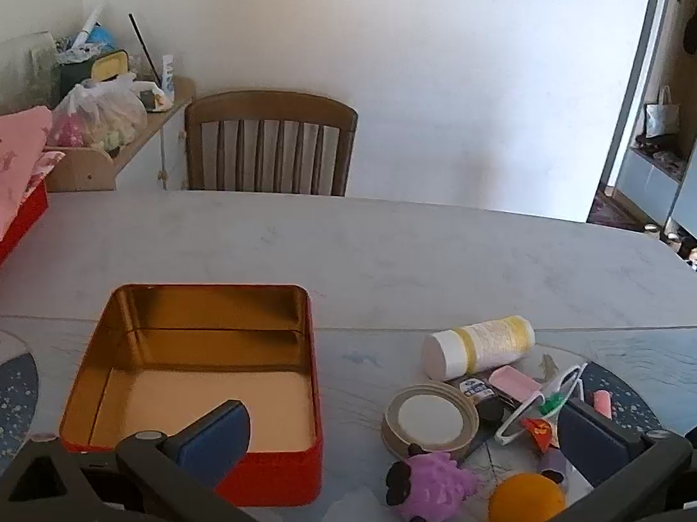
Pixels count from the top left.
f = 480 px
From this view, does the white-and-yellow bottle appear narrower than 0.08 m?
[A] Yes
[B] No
[A]
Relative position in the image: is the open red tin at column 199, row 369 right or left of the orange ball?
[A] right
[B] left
[B]
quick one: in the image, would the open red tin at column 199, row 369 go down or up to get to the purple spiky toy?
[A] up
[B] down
[B]
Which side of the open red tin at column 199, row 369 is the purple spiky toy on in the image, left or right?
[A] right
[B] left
[A]
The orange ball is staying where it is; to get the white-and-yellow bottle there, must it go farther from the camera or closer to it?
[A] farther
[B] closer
[B]
